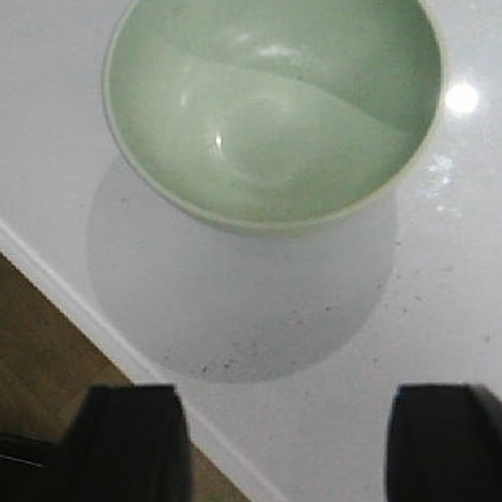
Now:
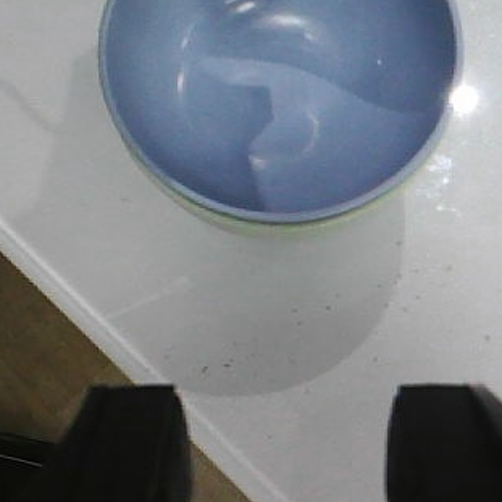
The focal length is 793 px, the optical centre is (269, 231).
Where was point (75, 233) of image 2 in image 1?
[74, 234]
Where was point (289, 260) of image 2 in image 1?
[288, 261]
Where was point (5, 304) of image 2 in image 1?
[5, 304]
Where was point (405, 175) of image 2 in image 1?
[404, 176]
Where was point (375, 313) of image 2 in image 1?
[374, 314]
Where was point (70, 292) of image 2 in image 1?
[69, 294]
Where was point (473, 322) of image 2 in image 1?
[472, 322]
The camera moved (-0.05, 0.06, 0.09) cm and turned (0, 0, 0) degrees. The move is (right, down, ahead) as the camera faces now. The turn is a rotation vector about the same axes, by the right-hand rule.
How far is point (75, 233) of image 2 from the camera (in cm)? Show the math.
In image 1: (74, 234)
Lens distortion: small
With the camera's turn undone = (74, 234) rotated by (0, 0, 0) degrees = (74, 234)
Parallax in x = 74 - 75 = -1 px, too small to triangulate
Estimated depth ≈ 35.0 cm
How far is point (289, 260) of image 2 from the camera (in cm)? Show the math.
In image 1: (288, 261)
Lens distortion: small
With the camera's turn undone = (288, 261) rotated by (0, 0, 0) degrees = (288, 261)
Parallax in x = 288 - 289 = -1 px, too small to triangulate
Estimated depth ≈ 34.2 cm
